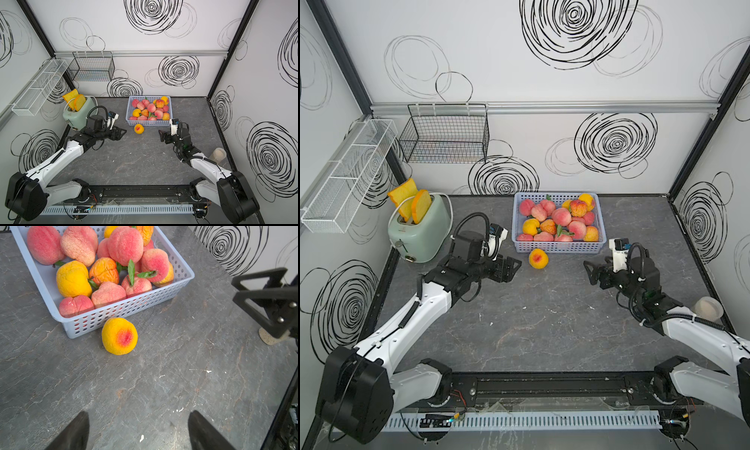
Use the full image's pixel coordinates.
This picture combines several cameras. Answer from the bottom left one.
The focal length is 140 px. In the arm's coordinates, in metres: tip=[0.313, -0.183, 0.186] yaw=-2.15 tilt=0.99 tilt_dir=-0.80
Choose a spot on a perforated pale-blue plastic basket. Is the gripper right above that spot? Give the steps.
Perforated pale-blue plastic basket: pixel (112, 314)
Spot straight below the gripper: (104, 416)
Error right in the picture ≈ -0.009 m, ignoring height (the point only appears right of the landing spot because of the viewpoint)
Error up in the picture ≈ 0.170 m
Picture right, in the arm's axes = (cos(yaw), sin(yaw)) = (cos(-2.15), sin(-2.15)) = (-0.547, -0.837)
Picture up, in the arm's axes = (-sin(yaw), cos(yaw)) = (0.837, -0.547)
Move = error right × picture right + error up × picture up = -0.009 × (-0.547, -0.837) + 0.170 × (0.837, -0.547) = (0.147, -0.085) m
Goal = tip + move = (0.313, -0.183) + (0.147, -0.085) = (0.460, -0.268) m
Distance to move = √(0.147² + (-0.085)²) = 0.170 m
Lined up (within 0.02 m)? 0.170 ≥ 0.02, so no
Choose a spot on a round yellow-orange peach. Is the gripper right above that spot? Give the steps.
Round yellow-orange peach: pixel (119, 336)
Spot straight below the gripper: (104, 416)
Error right in the picture ≈ 0.006 m
Error up in the picture ≈ 0.117 m
Picture right, in the arm's axes = (cos(yaw), sin(yaw)) = (cos(-2.15), sin(-2.15)) = (-0.547, -0.837)
Picture up, in the arm's axes = (-sin(yaw), cos(yaw)) = (0.837, -0.547)
Move = error right × picture right + error up × picture up = 0.006 × (-0.547, -0.837) + 0.117 × (0.837, -0.547) = (0.095, -0.069) m
Goal = tip + move = (0.313, -0.183) + (0.095, -0.069) = (0.408, -0.252) m
Distance to move = √(0.095² + (-0.069)²) = 0.117 m
Lined up (within 0.02 m)? 0.117 ≥ 0.02, so no
